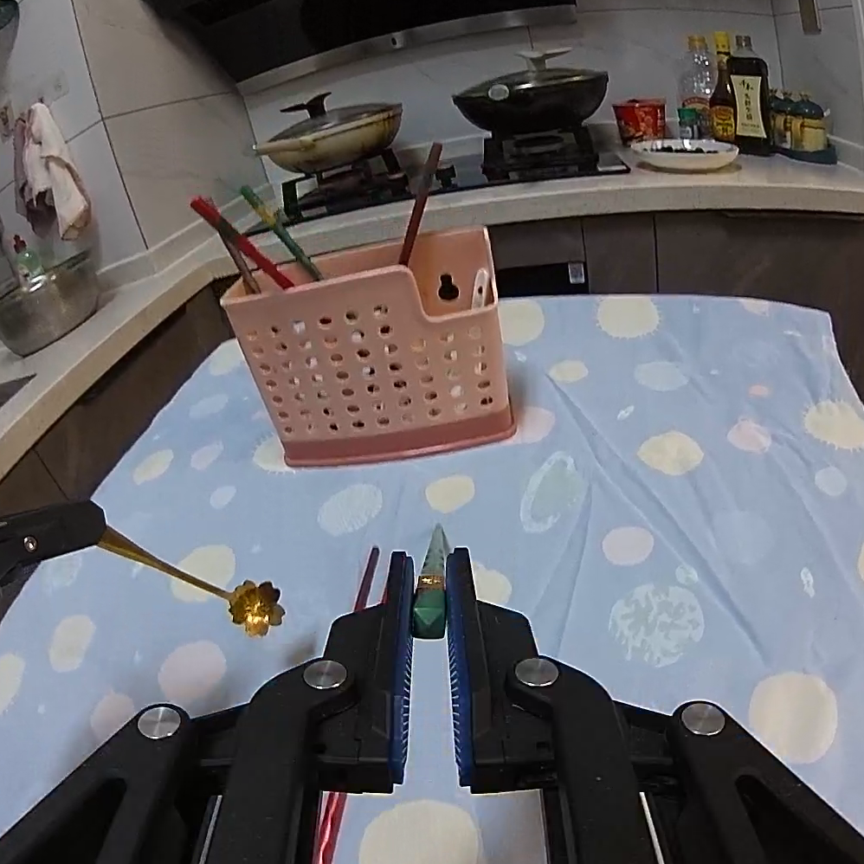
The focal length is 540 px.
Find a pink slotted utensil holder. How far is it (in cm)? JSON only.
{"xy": [368, 361], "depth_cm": 35.7}
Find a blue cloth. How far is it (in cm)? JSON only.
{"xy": [695, 513], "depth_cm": 29.6}
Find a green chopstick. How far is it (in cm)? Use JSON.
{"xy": [300, 260], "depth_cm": 37.1}
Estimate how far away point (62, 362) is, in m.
0.66
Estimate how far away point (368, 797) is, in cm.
20.5
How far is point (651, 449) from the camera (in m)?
0.35
